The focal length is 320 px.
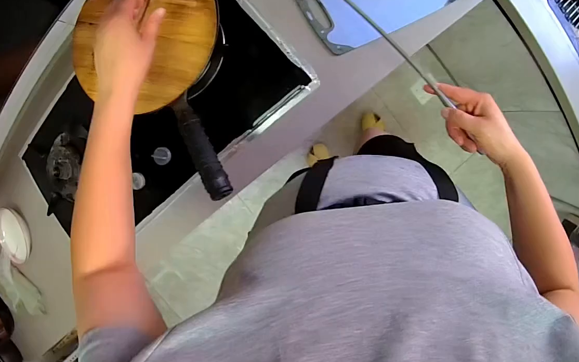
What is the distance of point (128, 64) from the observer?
31.2 cm

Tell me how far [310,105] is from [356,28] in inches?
7.55

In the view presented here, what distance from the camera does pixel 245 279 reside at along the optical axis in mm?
240

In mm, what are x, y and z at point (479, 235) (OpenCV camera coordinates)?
(150, 44, 218)

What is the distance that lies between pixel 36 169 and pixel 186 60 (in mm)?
627

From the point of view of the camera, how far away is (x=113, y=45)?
0.302 m

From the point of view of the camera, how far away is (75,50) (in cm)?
48.3

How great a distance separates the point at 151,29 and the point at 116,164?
0.555 feet

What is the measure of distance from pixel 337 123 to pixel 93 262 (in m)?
1.247

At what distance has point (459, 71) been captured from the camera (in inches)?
42.26

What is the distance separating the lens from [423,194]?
34.7 centimetres

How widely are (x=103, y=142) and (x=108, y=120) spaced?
2.5 cm

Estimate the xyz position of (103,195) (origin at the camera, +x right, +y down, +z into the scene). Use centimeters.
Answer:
(-20.9, 1.8, 31.6)

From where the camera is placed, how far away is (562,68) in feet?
1.748

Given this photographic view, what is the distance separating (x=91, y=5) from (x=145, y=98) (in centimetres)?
24.2

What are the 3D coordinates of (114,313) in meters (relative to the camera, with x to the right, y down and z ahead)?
(-0.194, 0.150, 0.296)

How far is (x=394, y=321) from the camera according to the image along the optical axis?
185 mm

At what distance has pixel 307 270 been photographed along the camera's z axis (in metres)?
0.228
